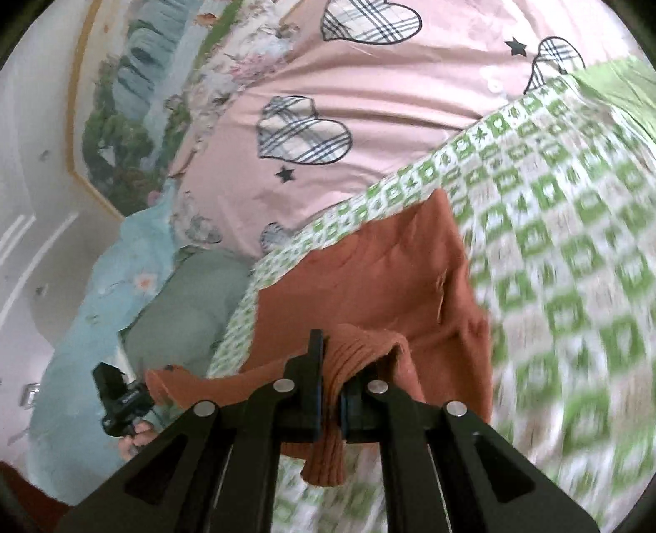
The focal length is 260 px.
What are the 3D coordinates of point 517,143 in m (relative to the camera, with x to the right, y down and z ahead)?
(0.283, -0.186, 0.273)

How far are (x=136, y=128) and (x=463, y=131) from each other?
125.4 centimetres

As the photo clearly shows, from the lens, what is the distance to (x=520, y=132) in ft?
0.90

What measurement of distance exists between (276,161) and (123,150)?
3.470 feet

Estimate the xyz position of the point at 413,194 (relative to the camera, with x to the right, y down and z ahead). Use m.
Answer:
(0.155, -0.131, 0.437)

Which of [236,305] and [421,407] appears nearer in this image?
[421,407]

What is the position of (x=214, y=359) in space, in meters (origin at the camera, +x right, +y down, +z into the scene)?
(-0.338, 0.275, 0.672)

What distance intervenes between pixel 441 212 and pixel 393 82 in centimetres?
27.5

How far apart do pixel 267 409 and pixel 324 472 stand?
50mm

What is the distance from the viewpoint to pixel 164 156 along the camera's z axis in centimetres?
88.4

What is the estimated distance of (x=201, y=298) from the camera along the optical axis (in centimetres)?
72.9

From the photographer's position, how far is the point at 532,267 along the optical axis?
194 mm

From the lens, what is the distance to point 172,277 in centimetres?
79.6

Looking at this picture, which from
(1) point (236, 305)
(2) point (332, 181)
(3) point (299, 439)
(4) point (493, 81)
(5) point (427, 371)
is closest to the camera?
(3) point (299, 439)

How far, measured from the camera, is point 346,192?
0.57m

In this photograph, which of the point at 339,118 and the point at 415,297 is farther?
the point at 339,118

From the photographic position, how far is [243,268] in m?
0.81

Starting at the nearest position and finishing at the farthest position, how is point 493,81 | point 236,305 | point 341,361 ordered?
1. point 341,361
2. point 493,81
3. point 236,305

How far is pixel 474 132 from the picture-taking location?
0.35 m

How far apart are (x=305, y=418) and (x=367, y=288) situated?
0.32 metres

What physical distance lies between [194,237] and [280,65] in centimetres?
64.7

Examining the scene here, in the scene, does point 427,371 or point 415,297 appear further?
point 415,297

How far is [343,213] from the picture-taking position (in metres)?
0.56
